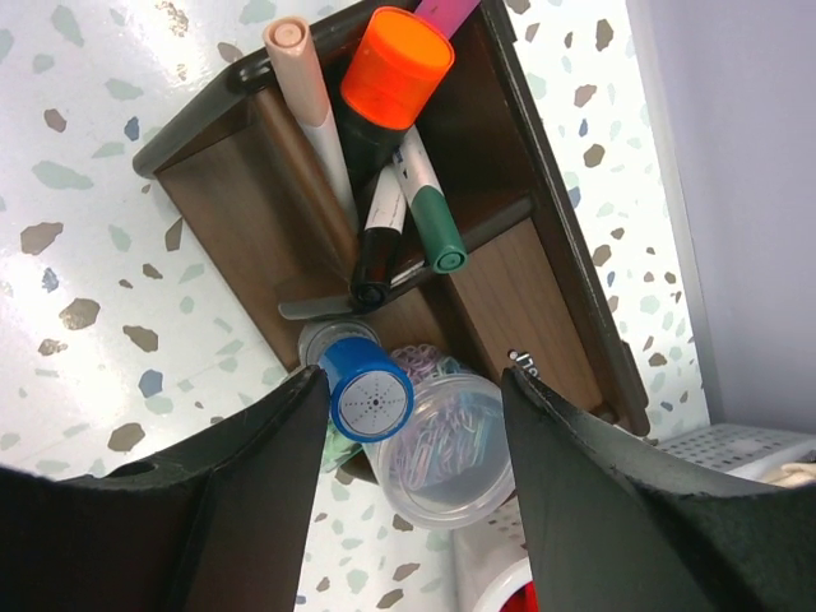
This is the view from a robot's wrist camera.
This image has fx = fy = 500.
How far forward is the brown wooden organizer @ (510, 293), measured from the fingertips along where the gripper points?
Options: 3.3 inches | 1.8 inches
1.8 inches
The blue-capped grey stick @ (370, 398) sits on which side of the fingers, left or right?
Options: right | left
left
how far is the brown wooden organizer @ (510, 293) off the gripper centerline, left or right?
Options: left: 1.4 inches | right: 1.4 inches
right: 1.4 inches
